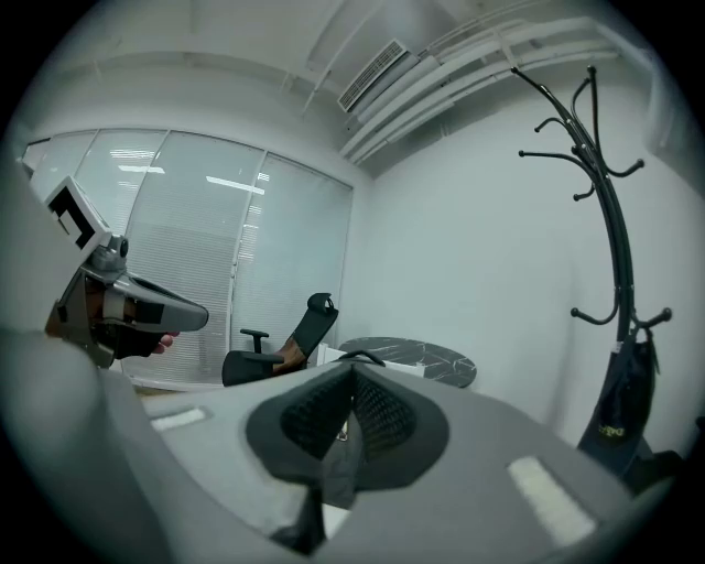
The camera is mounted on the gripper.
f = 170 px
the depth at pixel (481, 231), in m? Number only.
1.00
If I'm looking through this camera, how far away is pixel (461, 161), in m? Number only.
1.13
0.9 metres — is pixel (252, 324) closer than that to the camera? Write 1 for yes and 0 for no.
0
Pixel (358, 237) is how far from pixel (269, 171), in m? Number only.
1.26
